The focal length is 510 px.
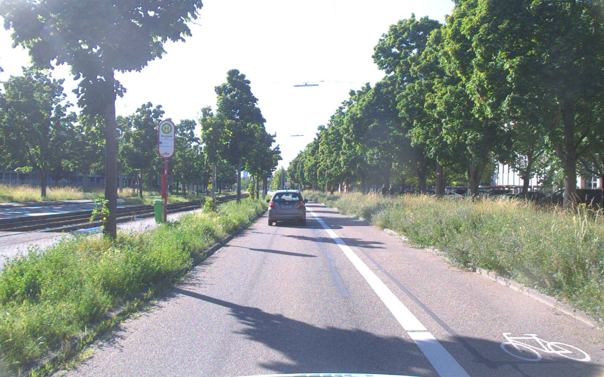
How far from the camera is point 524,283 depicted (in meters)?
7.88

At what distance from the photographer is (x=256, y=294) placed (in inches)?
299

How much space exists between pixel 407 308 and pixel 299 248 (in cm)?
677

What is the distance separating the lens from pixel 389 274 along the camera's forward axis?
377 inches

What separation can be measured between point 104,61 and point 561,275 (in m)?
8.50

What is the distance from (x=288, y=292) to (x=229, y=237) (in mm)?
8431

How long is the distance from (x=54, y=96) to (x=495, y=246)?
57.3m

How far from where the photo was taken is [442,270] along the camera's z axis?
9849mm

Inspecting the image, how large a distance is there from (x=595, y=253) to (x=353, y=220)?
19.7m

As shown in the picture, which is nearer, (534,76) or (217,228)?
(217,228)

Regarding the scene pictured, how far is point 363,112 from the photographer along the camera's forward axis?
41.4 meters

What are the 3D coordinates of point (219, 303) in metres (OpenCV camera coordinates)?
(-1.19, 1.54, 6.93)

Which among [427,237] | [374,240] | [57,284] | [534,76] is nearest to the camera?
[57,284]

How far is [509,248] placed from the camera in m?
7.80

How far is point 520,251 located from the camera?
24.3 feet

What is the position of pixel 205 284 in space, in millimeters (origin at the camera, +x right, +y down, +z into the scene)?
(-1637, 1532, 8200)

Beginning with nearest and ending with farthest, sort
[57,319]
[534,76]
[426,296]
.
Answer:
[57,319] → [426,296] → [534,76]

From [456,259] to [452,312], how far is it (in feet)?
12.8

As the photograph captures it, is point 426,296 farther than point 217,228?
No

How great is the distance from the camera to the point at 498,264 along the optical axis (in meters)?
8.60

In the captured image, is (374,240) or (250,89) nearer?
(374,240)

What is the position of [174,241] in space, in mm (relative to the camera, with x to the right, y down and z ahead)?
(-2690, 1084, 10276)

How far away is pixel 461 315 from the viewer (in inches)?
249
